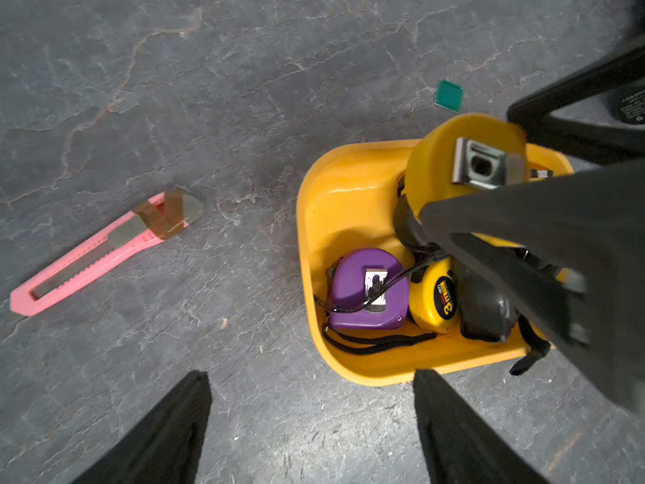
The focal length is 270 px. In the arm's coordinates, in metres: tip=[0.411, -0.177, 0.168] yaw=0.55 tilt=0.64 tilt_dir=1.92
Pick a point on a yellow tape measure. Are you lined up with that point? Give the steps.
Yellow tape measure: pixel (439, 167)
Spot straight below the gripper: (280, 324)
Error right in the image ≈ 0.062 m
Error up in the image ≈ 0.083 m
Image right, in the arm's axes = (cos(yaw), sin(yaw)) = (cos(0.55), sin(0.55)) = (0.853, 0.523)
Image up, in the arm's axes = (-sin(yaw), cos(yaw)) = (-0.523, 0.853)
Move = error right · image right + error up · image up = 0.062 · (0.853, 0.523) + 0.083 · (-0.523, 0.853) = (0.009, 0.103) m
New position = tip + move = (0.411, -0.177) + (0.009, 0.103) = (0.420, -0.074) m
Distance to move = √(0.009² + 0.103²) = 0.103 m
Lined up (within 0.02 m)? 0.103 ≥ 0.02, so no
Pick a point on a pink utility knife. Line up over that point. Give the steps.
Pink utility knife: pixel (105, 251)
Spot straight below the gripper: (280, 324)
Error right in the image ≈ -0.144 m
Error up in the image ≈ 0.059 m
Image right, in the arm's axes = (cos(yaw), sin(yaw)) = (cos(0.55), sin(0.55)) = (0.853, 0.523)
Image up, in the arm's axes = (-sin(yaw), cos(yaw)) = (-0.523, 0.853)
Move = error right · image right + error up · image up = -0.144 · (0.853, 0.523) + 0.059 · (-0.523, 0.853) = (-0.154, -0.025) m
New position = tip + move = (0.411, -0.177) + (-0.154, -0.025) = (0.257, -0.202) m
Distance to move = √((-0.154)² + (-0.025)²) = 0.156 m
Lined up already (within 0.02 m)? 0.156 ≥ 0.02, so no
